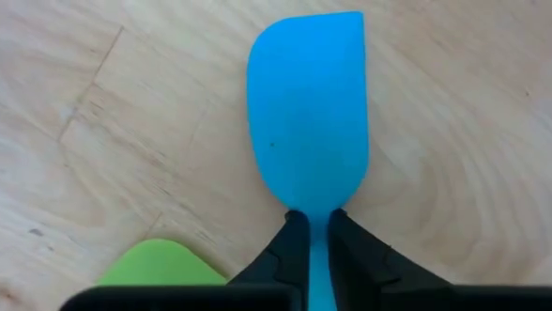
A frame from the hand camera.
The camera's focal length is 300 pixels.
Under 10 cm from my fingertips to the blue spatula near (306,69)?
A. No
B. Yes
B.
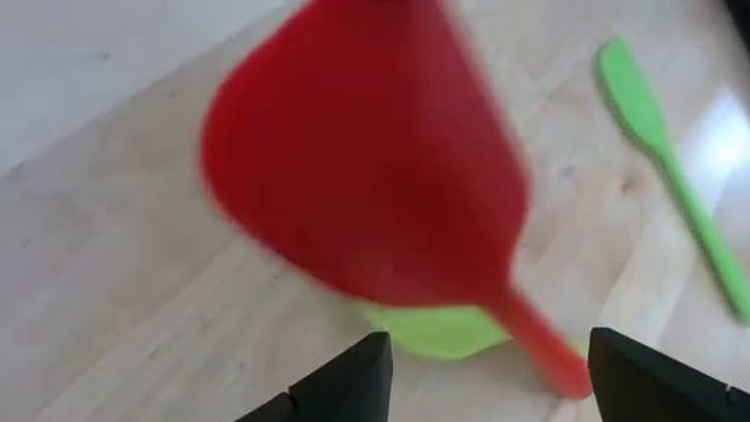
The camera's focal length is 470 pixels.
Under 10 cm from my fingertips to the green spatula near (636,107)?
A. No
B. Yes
A.
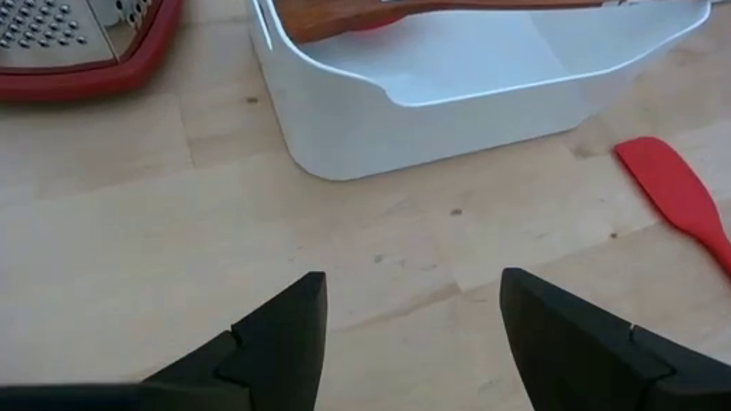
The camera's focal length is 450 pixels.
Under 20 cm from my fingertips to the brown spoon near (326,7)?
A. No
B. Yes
B.
